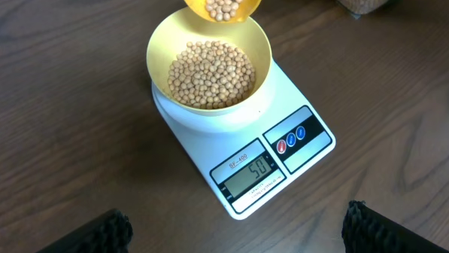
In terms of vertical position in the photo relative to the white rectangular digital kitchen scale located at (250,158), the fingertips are further down.
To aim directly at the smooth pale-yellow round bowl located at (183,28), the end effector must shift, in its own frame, up.
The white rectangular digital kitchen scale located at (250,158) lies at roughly 26.9cm from the camera.
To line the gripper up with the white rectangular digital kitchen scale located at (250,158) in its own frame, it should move 1.6cm right and 6.9cm down.
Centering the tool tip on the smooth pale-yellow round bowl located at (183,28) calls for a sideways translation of 5.6cm left.
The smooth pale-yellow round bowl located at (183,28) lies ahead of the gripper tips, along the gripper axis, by 21.2cm.
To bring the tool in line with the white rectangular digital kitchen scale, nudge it right.
